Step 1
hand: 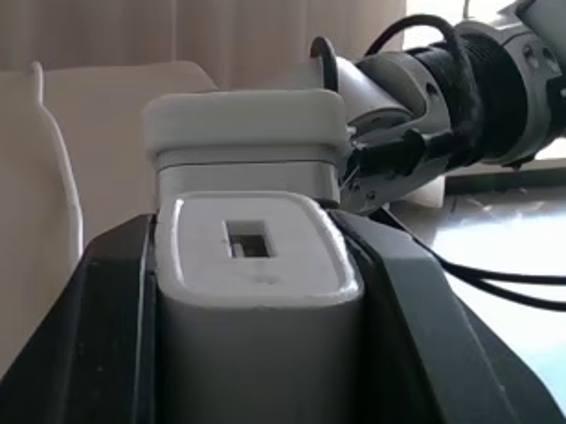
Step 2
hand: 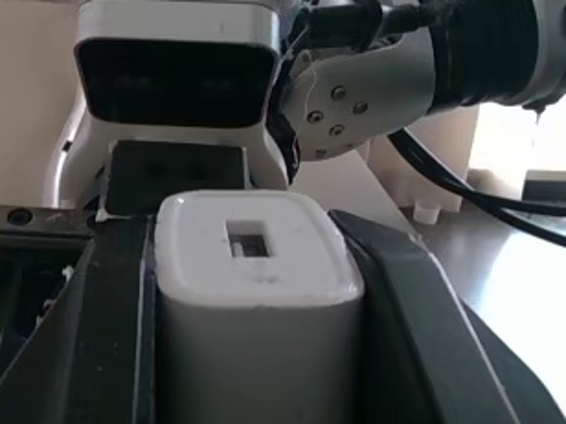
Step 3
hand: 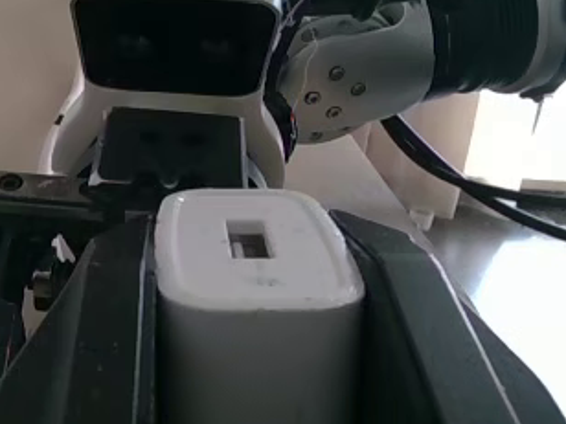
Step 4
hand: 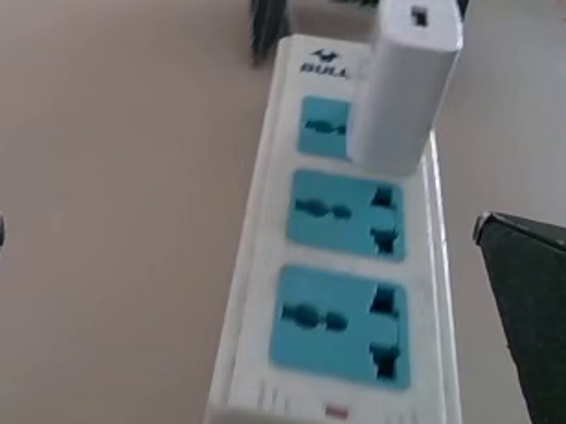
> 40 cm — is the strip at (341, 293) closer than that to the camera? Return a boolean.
True
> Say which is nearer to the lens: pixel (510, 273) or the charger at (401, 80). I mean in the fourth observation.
pixel (510, 273)
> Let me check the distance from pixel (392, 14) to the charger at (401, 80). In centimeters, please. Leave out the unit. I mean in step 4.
1.9
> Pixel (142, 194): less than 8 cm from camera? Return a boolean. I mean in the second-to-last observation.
False
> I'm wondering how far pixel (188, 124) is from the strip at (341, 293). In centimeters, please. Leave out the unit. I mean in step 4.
12.5
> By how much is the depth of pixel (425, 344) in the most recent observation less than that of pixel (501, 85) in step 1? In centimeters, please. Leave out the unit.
13.6
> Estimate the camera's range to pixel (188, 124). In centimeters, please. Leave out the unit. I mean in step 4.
28.6
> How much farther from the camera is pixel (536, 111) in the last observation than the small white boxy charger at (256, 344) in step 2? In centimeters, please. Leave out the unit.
25.8
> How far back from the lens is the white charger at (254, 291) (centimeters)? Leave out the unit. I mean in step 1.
7.3
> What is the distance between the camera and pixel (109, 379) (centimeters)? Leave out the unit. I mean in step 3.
6.3
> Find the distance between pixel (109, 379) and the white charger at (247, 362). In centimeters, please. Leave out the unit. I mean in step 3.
1.6
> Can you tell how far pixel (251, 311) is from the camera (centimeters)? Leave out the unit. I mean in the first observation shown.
7.2
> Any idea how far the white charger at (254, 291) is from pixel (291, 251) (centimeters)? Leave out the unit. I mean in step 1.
1.0
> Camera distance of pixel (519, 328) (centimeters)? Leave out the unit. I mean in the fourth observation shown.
9.8
